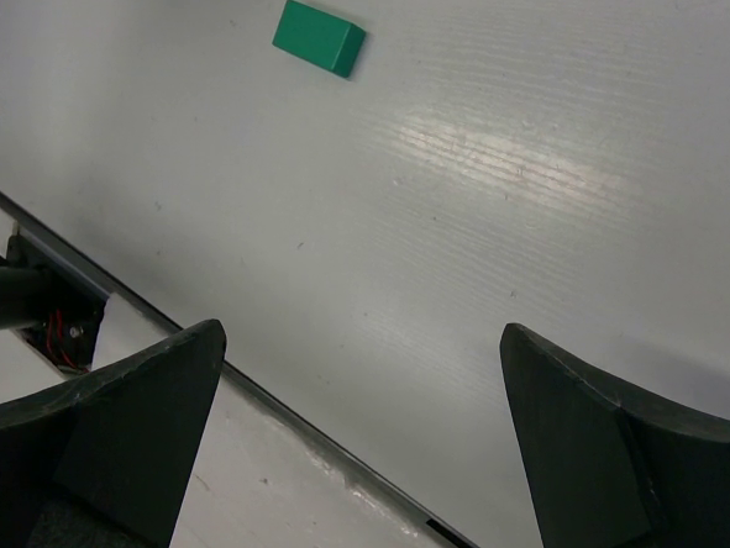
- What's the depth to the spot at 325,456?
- The estimated depth of the spot at 325,456 from the camera is 31.6 centimetres.
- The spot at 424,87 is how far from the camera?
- From where the picture was taken, the spot at 424,87 is about 27.1 centimetres away.
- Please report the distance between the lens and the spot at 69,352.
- The spot at 69,352 is at a depth of 48.4 centimetres.
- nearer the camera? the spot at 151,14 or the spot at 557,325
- In this photo, of the spot at 151,14 and the spot at 557,325, the one closer to the camera is the spot at 557,325.
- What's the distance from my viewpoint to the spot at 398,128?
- The spot at 398,128 has a depth from the camera of 28.1 centimetres.
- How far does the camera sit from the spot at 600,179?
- The depth of the spot at 600,179 is 22.0 centimetres.
